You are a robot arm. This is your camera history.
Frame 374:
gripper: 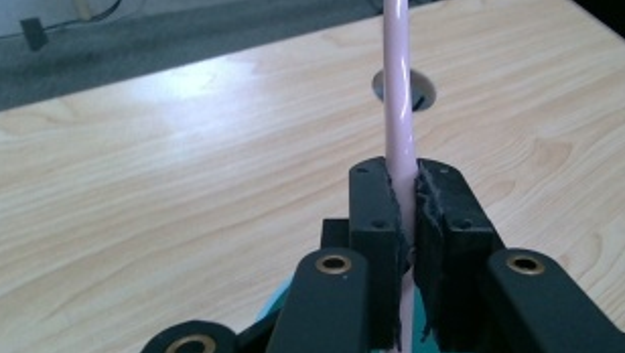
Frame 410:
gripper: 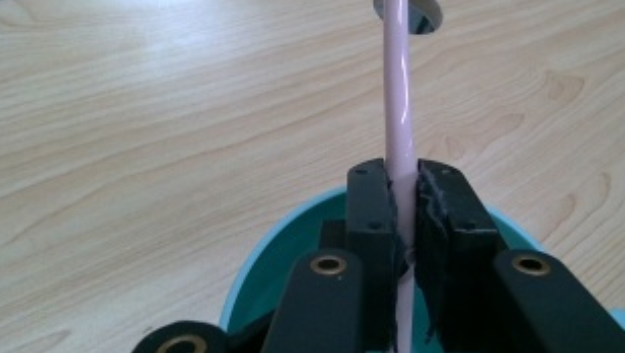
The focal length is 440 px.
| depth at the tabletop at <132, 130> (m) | 0.23 |
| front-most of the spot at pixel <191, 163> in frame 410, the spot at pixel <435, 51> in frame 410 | spot at pixel <191, 163> in frame 410 |
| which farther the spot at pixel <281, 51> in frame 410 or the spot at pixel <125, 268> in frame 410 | spot at pixel <281, 51> in frame 410 |
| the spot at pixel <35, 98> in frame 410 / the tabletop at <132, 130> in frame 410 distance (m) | 0.05 |
